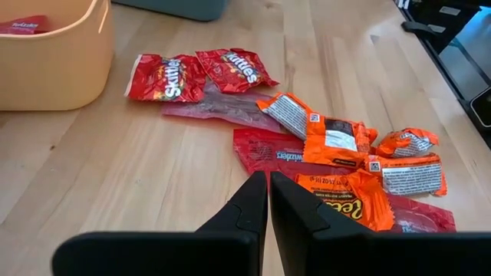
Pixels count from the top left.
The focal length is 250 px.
From the camera's perspective, if the gripper moves sideways to knock the red candy packet located at (167,80) aside, is the gripper side closest to the red candy packet located at (167,80) its right or left? Answer: left
If the left and right halves of the photo were swapped, would the red candy packet located at (167,80) end up in the right half? Answer: yes
If this photo were mirrored left to right, would the part of the orange bin located at (55,62) end up on the right half? Answer: yes
